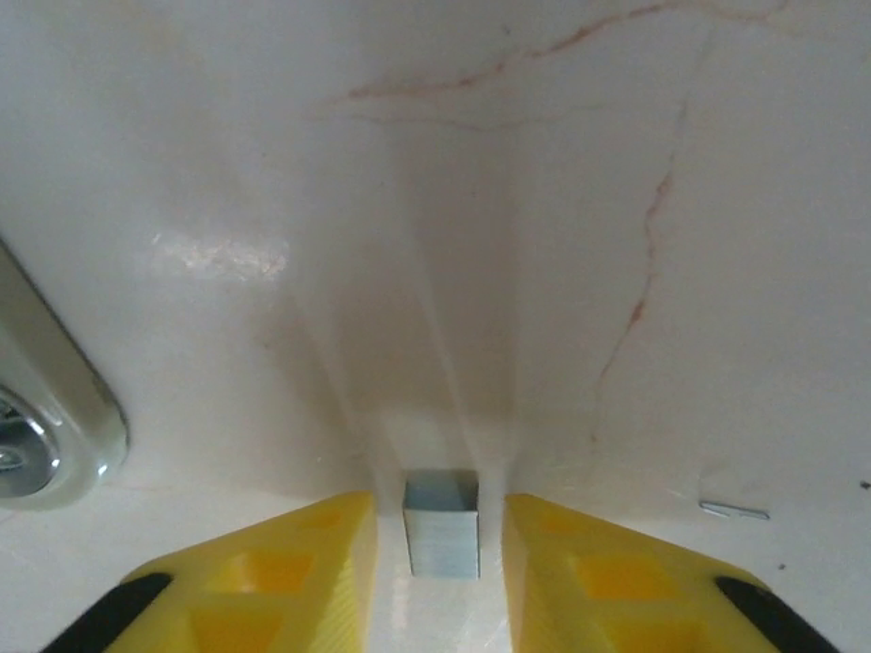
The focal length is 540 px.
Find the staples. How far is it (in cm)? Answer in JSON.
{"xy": [441, 524], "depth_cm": 9.3}
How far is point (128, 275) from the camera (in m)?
0.07
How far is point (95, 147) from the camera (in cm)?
6.2
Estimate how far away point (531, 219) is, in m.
0.06
